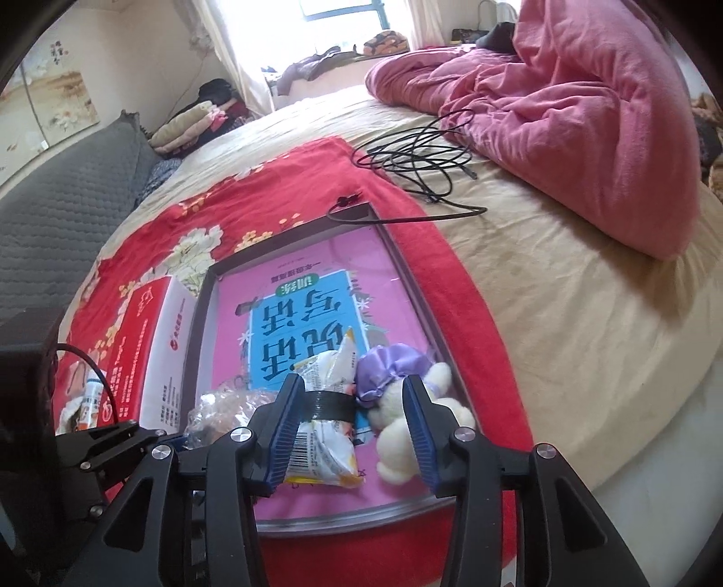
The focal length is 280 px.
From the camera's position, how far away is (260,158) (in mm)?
706

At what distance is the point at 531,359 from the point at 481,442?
0.15 metres

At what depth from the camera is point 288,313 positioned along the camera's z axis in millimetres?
277

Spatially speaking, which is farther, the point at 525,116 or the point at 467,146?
the point at 467,146

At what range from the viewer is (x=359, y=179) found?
430mm

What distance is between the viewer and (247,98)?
1750mm

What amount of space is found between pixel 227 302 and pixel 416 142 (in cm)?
47.3

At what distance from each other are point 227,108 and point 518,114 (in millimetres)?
2294

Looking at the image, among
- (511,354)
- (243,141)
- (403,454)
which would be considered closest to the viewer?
(403,454)

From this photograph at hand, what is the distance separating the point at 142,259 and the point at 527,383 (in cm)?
74.9

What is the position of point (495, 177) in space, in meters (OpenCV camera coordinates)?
(0.216, -0.204, 0.357)

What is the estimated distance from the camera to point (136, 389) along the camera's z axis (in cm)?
16.8

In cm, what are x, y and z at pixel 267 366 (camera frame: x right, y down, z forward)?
(-8.1, 5.2, 24.4)

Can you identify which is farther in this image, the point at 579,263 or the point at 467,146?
the point at 467,146

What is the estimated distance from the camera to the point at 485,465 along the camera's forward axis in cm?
6.3

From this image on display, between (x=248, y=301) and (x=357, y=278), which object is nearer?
(x=357, y=278)

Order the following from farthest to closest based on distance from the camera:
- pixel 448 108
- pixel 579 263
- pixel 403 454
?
pixel 448 108 → pixel 579 263 → pixel 403 454

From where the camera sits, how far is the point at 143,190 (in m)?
1.13

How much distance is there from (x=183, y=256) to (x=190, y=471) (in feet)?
1.59

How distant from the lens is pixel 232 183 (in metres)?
0.58

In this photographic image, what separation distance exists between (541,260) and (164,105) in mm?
2899

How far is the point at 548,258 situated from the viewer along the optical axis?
0.24 metres

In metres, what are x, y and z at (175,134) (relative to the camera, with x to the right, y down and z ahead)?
(-1.232, -1.198, 1.328)
